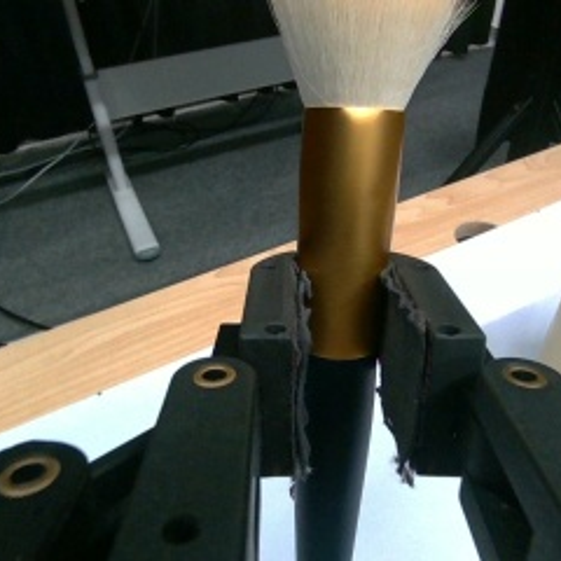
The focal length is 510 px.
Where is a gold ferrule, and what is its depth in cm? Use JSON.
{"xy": [351, 136], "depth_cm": 7.7}
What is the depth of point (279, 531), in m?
0.262
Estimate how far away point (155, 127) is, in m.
2.039
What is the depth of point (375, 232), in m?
0.083
